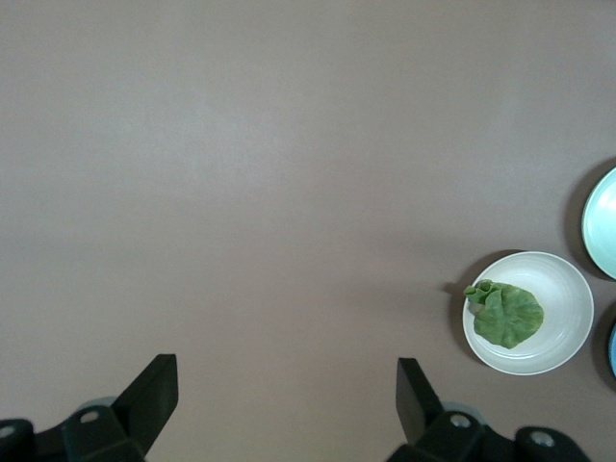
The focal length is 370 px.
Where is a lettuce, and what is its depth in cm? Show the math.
Location: (507, 312)
Endpoints: (471, 304), (539, 326)
Apparent size = sqrt((539 - 471)^2 + (326 - 304)^2) = 71 px
Physical size ≈ 11.0 cm
Depth = focal length * physical size / apparent size = 370 * 11.0 / 71 = 57.3 cm
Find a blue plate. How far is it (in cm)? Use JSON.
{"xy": [600, 211], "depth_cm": 55.9}
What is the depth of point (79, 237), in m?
0.606
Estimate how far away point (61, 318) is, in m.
0.625
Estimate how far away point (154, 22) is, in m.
0.558
